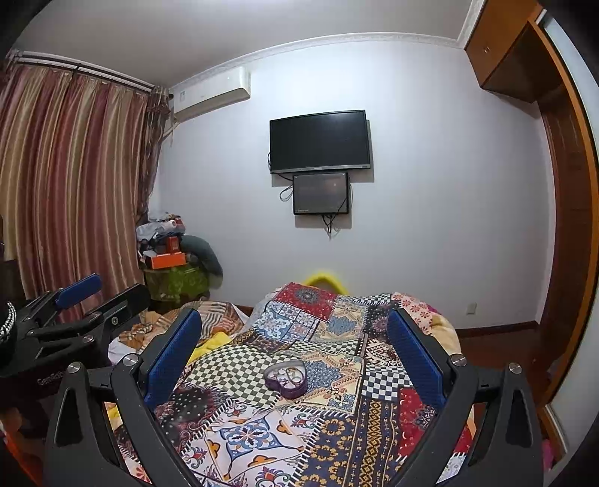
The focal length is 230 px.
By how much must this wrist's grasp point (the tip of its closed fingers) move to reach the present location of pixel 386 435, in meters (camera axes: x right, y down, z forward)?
(0.159, 0.282, 0.140)

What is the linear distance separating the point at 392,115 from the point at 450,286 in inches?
53.12

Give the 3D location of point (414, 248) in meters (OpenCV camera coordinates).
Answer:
(0.883, 0.006, 1.494)

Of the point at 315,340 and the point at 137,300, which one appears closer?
the point at 137,300

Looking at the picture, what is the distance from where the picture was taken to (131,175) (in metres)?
1.748

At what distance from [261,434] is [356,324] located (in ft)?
2.135

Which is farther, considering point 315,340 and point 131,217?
point 131,217

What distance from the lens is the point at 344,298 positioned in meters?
1.020

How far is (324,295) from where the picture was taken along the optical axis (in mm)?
1028

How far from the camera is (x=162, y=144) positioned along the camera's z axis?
2109 mm

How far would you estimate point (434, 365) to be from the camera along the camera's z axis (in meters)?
0.074

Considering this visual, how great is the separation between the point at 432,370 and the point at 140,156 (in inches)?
101.32

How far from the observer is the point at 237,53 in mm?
1596

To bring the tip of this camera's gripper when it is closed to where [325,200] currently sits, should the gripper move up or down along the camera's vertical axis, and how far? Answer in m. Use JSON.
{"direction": "up", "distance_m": 0.367}

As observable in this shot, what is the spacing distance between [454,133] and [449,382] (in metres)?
1.885

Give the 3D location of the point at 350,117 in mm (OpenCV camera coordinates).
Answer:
(424, -930, 1432)

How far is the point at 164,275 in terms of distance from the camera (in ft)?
5.386

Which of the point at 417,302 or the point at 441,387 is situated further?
the point at 417,302

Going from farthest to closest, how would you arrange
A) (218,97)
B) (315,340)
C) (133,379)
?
(218,97)
(315,340)
(133,379)

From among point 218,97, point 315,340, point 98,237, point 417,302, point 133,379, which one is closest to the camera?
point 133,379

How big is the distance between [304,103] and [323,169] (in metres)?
0.613

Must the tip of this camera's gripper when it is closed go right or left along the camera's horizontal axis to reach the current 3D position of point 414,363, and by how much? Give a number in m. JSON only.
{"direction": "right", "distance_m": 0.058}

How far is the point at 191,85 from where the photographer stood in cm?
186.4

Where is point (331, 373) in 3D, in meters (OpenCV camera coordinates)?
(0.097, 0.306, 0.497)

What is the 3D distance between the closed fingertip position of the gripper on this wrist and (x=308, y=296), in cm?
90.6

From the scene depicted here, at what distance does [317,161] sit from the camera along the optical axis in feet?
5.112

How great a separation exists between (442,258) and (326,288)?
92.2cm
